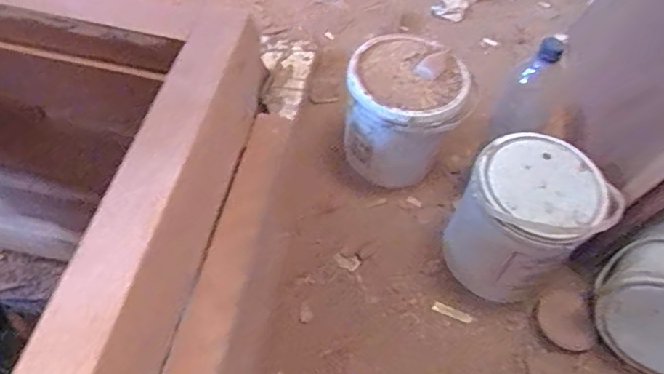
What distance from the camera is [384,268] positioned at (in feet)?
3.020

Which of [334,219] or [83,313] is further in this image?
[334,219]

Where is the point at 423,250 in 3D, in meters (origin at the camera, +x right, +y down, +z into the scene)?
(0.152, 0.106, 0.945)

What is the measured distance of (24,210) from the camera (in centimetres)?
69.5

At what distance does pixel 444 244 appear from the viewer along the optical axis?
37.36 inches

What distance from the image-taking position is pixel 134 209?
0.328 m

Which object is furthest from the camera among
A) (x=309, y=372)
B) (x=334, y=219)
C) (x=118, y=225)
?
(x=334, y=219)

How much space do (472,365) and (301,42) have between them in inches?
27.37

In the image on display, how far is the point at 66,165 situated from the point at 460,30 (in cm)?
101.3

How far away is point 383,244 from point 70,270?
0.682 m

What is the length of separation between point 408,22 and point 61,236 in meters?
0.991

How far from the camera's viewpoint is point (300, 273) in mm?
900

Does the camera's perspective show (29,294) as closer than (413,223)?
Yes

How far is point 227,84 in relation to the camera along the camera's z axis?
43.0cm

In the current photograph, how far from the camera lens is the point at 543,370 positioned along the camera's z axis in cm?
83.6

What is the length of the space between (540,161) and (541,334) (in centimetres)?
26.8

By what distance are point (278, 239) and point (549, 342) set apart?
1.492ft

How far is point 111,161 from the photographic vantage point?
1.909 ft

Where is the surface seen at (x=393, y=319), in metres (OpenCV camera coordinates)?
(0.095, 0.205, 0.873)

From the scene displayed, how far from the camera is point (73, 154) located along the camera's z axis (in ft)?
1.908

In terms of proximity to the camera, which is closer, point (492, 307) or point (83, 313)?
point (83, 313)

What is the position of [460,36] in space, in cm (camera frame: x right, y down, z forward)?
(30.3, -35.5, 133.8)

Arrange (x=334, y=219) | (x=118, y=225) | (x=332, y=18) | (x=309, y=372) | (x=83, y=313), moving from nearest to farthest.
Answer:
(x=83, y=313)
(x=118, y=225)
(x=309, y=372)
(x=334, y=219)
(x=332, y=18)
